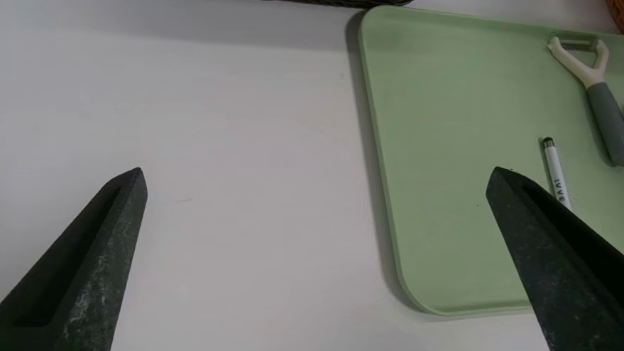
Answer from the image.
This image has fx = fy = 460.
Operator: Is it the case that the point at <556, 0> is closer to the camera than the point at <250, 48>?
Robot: No
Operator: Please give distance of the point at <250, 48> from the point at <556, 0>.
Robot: 35.0 centimetres
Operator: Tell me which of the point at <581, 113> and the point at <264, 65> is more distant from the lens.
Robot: The point at <581, 113>
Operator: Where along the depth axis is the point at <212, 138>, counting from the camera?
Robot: 32.8 centimetres
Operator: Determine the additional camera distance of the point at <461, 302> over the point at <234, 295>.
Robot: 4.9 centimetres
